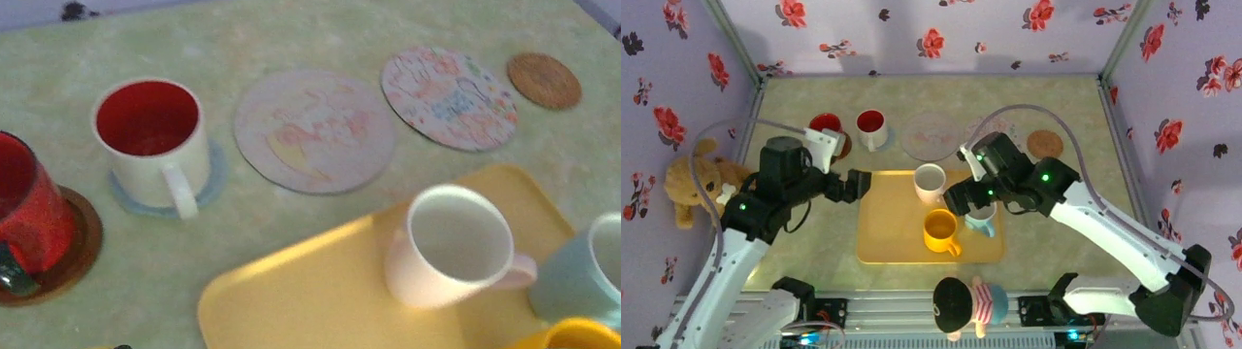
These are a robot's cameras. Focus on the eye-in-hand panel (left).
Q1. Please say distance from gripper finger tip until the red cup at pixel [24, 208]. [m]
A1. 0.266 m

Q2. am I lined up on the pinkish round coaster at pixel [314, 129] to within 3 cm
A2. No

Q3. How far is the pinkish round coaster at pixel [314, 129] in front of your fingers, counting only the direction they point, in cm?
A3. 37.7 cm

